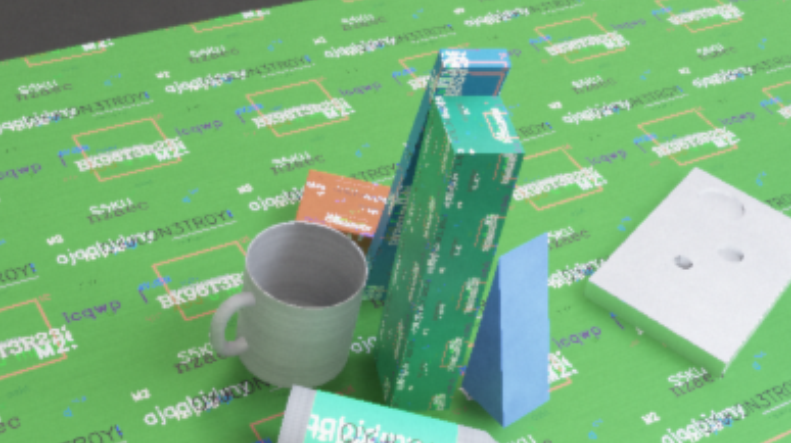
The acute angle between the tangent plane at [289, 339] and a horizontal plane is 89°.
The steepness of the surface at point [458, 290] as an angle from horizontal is 90°.
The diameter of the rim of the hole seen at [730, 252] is 0.022 meters.
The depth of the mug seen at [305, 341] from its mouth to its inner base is 0.073 meters.
